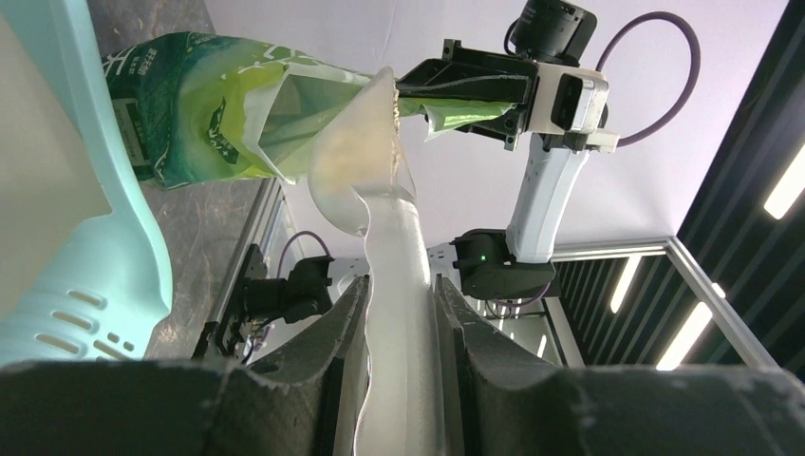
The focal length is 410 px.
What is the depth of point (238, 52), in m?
0.295
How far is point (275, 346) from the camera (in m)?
0.746
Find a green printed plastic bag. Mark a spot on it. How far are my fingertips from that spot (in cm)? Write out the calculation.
Where the fingertips would meet: at (404, 280), depth: about 14.9 cm
Green printed plastic bag: at (225, 102), depth: about 28.7 cm
Ahead = object depth - fingertip depth = 28.7 - 14.9 = 13.8 cm
Right of the fingertips: about -12.8 cm
Down from the fingertips: about -10.8 cm
Straight-line distance = sqrt(ahead^2 + right^2 + down^2) = sqrt(13.8^2 + (-12.8)^2 + (-10.8)^2) = 21.7 cm
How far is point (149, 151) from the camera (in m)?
0.316
